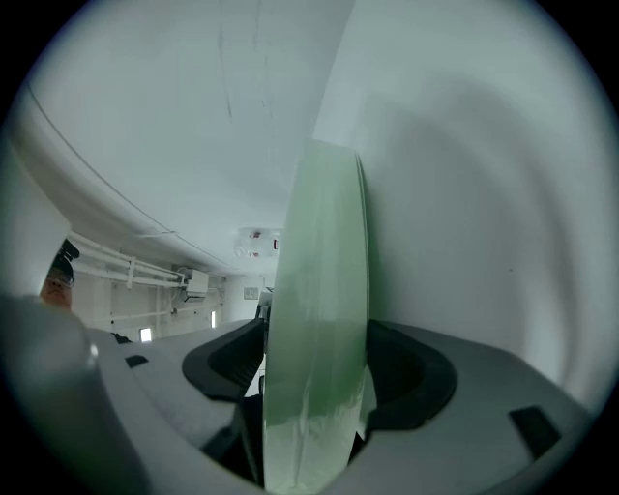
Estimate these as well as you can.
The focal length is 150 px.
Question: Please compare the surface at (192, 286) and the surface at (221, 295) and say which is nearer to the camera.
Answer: The surface at (192, 286)

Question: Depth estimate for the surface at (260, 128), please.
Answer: 462 mm

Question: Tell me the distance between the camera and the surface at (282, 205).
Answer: 1025 mm

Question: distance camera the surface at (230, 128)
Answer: 436 mm

